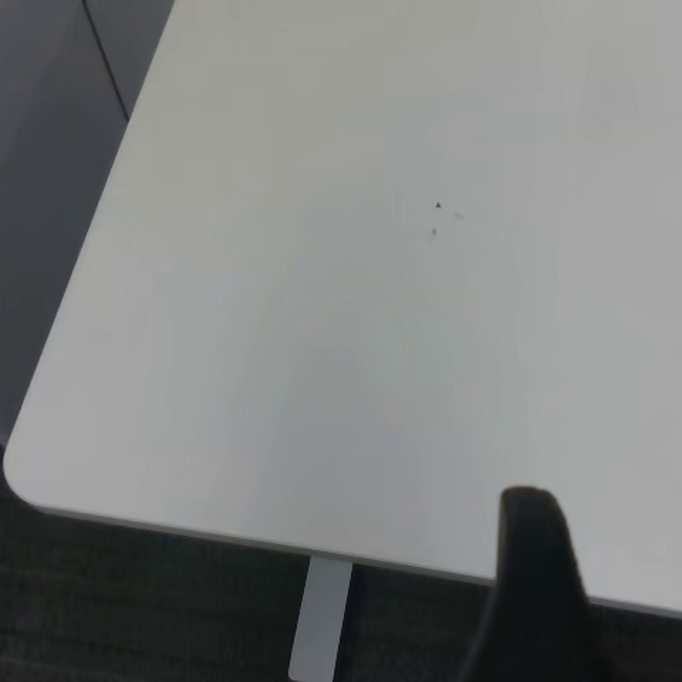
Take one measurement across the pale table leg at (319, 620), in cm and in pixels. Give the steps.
True size ≈ 6.0 cm
Opposite edges: (298, 617), (342, 625)
Size in the image = √((342 − 298)² + (625 − 617)²) = 45 px
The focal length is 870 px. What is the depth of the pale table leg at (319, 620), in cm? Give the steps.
Depth = focal length × true size / size in the image = 870 × 6.0 / 45 = 116.0 cm
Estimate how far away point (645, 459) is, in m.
0.492
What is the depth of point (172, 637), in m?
1.199
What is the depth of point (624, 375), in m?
0.516
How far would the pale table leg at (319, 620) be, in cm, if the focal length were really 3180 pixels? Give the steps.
Depth = focal length × true size / size in the image = 3180 × 6.0 / 45 = 424.0 cm
